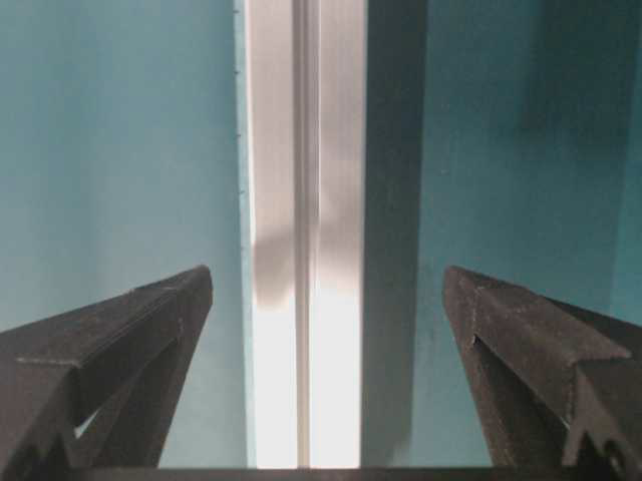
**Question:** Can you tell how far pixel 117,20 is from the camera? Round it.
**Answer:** 20 centimetres

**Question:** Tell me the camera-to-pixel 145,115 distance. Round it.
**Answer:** 21 centimetres

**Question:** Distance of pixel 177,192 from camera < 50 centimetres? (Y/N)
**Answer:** Y

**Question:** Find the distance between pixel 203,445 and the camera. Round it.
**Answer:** 24 centimetres

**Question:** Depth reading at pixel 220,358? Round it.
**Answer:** 23 centimetres

